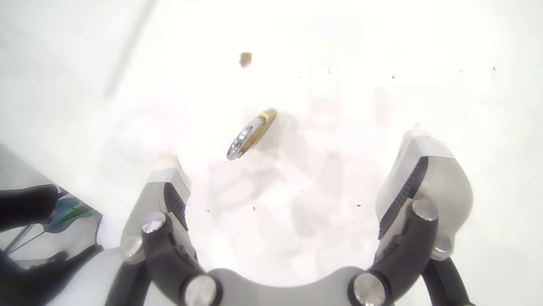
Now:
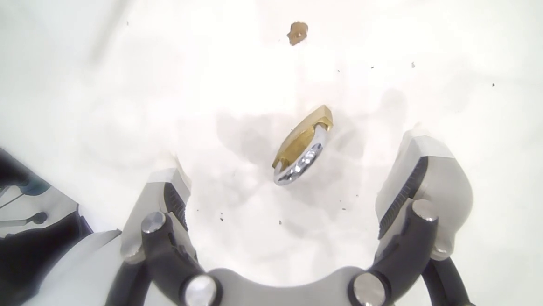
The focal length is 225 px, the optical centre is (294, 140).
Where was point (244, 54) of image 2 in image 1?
[211, 79]
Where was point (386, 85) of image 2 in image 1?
[313, 88]
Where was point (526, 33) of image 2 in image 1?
[409, 35]
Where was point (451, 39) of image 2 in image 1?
[353, 49]
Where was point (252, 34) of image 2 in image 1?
[215, 64]
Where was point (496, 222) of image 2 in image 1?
hidden
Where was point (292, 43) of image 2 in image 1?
[243, 67]
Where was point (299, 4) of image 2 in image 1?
[244, 41]
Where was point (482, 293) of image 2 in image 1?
hidden
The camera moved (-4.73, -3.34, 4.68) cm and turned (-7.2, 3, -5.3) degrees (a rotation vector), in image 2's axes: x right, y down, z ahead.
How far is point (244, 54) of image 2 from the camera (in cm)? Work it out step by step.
In image 1: (211, 79)
Lens distortion: small
Without the rotation = (211, 79) rotated by (7.2, -3, 5.3) degrees = (201, 37)
Disparity in x = 201 - 244 = -43 px
Pixels from centre = 201 - 294 = -93 px
Depth = (focal length × move right - pixels from centre × move ahead) / disparity = (225 × (-4.73) - (-93) × 4.68) / (-43) = (-1064.25 - (-435.24)) / (-43) = -629.01 / (-43) = 14.6 cm
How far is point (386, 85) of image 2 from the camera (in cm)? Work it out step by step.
In image 1: (313, 88)
Lens distortion: small
Without the rotation = (313, 88) rotated by (7.2, -3, 5.3) degrees = (308, 59)
Disparity in x = 308 - 386 = -78 px
Pixels from centre = 308 - 294 = 14 px
Depth = (focal length × move right - pixels from centre × move ahead) / disparity = (225 × (-4.73) - 14 × 4.68) / (-78) = (-1064.25 - 65.52) / (-78) = -1129.77 / (-78) = 14.5 cm
